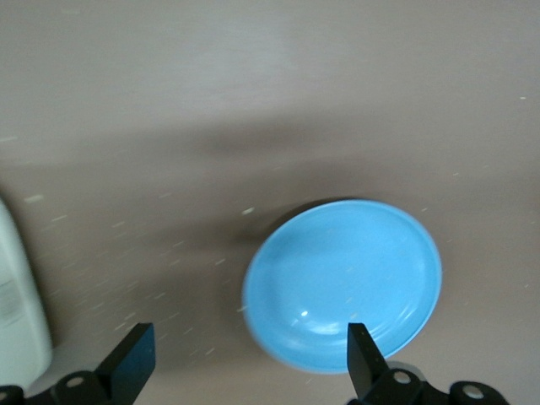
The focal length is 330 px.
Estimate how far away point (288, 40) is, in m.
0.273
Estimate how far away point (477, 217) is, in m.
0.338
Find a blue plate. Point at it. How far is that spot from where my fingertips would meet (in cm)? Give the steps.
Where the fingertips would meet: pixel (252, 329), depth ~ 16.4 cm
Blue plate: pixel (351, 261), depth ~ 33.7 cm
Ahead = object depth - fingertip depth = 33.7 - 16.4 = 17.3 cm
Right of the fingertips ~ 9.1 cm
Down from the fingertips ~ -0.5 cm
Distance = sqrt(ahead**2 + right**2 + down**2) = sqrt(17.3**2 + 9.1**2 + (-0.5)**2) = 19.6 cm
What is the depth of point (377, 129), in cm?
30.2
